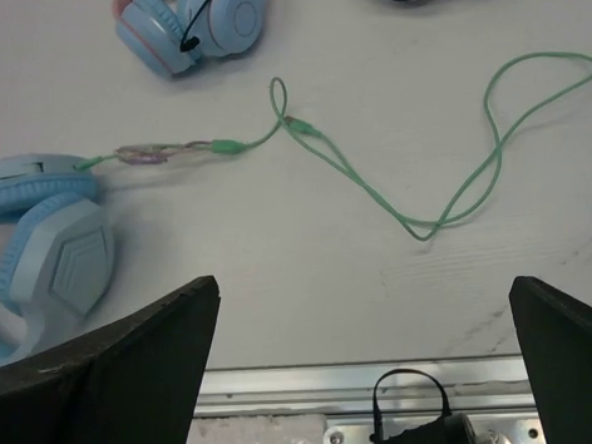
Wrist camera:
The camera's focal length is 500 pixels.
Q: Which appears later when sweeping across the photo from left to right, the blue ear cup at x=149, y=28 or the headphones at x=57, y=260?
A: the blue ear cup
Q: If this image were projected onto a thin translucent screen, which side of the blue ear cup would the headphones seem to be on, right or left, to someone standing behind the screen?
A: right
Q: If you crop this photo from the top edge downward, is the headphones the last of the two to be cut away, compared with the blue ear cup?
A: yes
